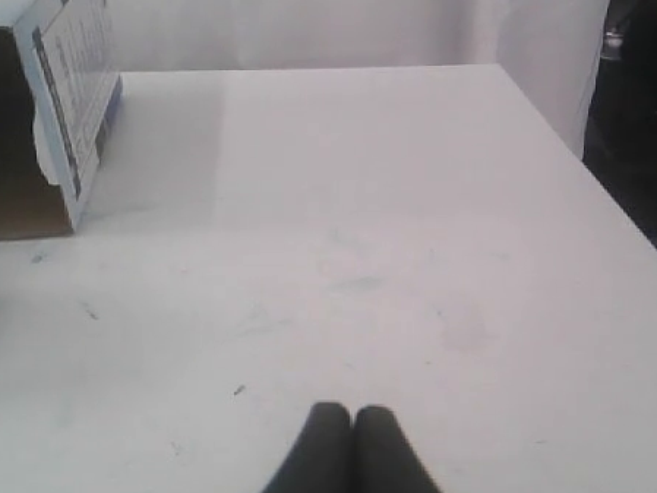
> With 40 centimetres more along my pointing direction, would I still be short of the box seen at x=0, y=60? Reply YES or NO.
NO
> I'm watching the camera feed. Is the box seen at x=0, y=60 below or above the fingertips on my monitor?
above
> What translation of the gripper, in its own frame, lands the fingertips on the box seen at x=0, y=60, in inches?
left 7.4, up 1.6, forward 12.3
